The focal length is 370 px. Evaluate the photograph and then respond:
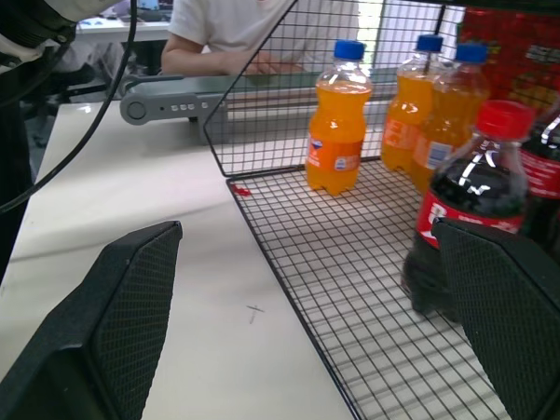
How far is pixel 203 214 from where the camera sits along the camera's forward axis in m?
0.381

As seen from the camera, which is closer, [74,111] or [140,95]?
[140,95]

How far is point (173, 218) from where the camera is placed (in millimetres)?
375

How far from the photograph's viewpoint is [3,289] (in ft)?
0.953

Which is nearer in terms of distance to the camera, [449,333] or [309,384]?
[309,384]

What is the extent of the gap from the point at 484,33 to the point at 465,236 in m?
0.403

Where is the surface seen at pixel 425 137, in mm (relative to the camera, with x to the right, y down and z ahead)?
(159, -80, 403)

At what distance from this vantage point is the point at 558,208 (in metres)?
0.293

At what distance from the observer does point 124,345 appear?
0.065 metres

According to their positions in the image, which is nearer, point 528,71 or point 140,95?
point 528,71

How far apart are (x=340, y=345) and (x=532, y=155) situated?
213mm

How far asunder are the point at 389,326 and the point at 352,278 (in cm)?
5.2

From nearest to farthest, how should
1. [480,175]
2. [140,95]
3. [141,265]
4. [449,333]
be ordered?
[141,265] < [480,175] < [449,333] < [140,95]

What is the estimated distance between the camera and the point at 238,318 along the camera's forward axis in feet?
0.886

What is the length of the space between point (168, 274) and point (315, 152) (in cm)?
32.6

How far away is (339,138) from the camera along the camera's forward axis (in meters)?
0.381

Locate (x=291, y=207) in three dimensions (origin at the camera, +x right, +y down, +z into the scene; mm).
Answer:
(12, -3, 399)

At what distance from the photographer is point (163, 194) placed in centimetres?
41.2

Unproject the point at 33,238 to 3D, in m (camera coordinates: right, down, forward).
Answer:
(-0.234, 0.027, 0.342)

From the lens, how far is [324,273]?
1.030ft

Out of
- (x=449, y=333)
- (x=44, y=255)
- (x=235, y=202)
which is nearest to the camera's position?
(x=449, y=333)

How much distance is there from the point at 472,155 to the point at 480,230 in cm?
16.9

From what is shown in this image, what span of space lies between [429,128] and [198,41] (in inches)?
27.56
